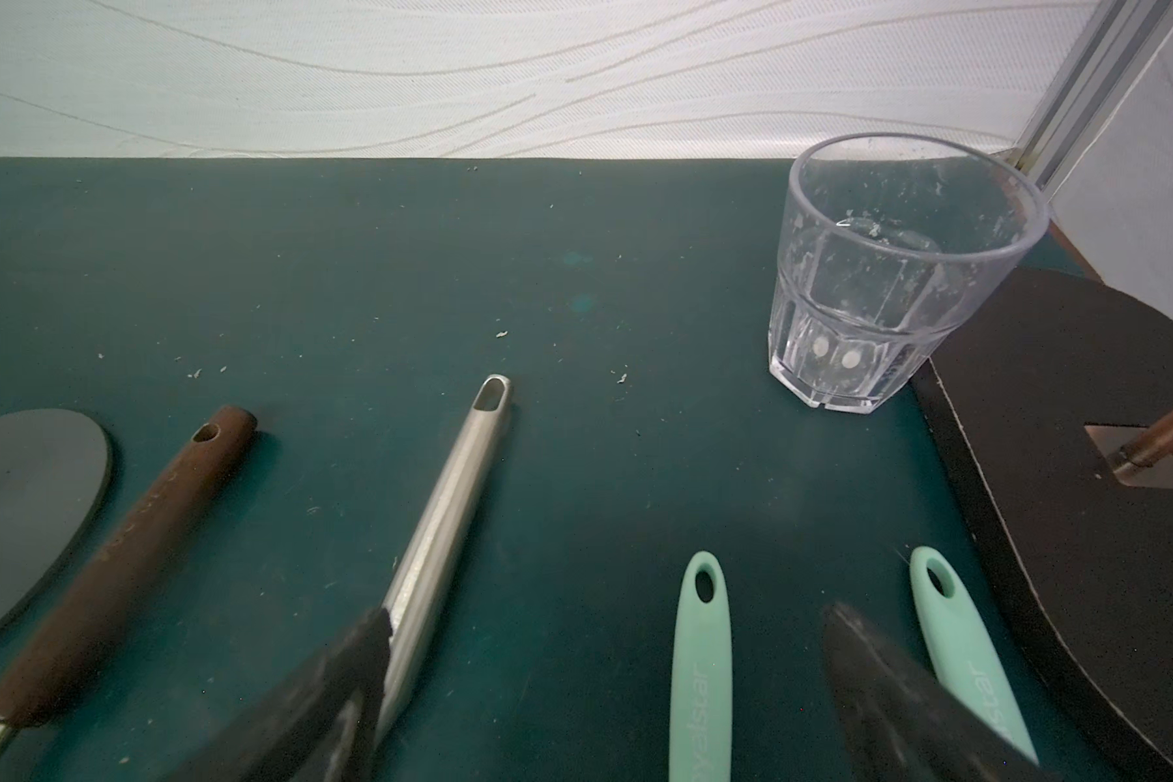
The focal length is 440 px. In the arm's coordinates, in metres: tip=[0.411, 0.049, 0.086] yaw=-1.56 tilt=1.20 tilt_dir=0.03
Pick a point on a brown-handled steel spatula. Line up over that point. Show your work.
Brown-handled steel spatula: at (78, 633)
Going straight down, the gripper lands at: (611, 696)
Gap right in the image ≈ -0.195 m
Gap up in the image ≈ 0.016 m
Image right, in the arm's axes = (cos(yaw), sin(yaw)) = (cos(-1.56), sin(-1.56)) = (0.011, -1.000)
Image up, in the arm's axes = (-sin(yaw), cos(yaw)) = (1.000, 0.011)
Move = gap right · image right + gap up · image up = -0.195 · (0.011, -1.000) + 0.016 · (1.000, 0.011) = (0.014, 0.195) m
New position = tip + move = (0.411, 0.049) + (0.014, 0.195) = (0.425, 0.244) m
Length of the move = √(0.014² + 0.195²) = 0.196 m
Lined up to begin with (within 0.02 m)? 0.196 ≥ 0.02, so no
